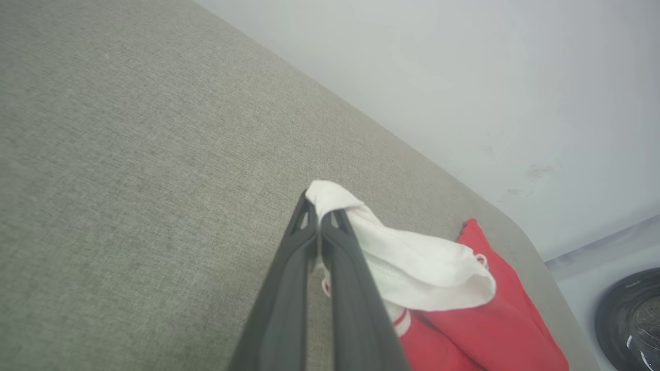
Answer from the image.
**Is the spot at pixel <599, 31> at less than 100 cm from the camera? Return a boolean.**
True

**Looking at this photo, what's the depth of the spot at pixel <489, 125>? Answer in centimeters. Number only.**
67.2

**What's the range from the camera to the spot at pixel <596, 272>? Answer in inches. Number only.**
39.5

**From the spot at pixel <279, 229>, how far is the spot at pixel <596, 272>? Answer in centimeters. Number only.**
146.0

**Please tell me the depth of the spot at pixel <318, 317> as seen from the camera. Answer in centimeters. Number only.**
18.5

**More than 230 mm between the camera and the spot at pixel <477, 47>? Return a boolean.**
True

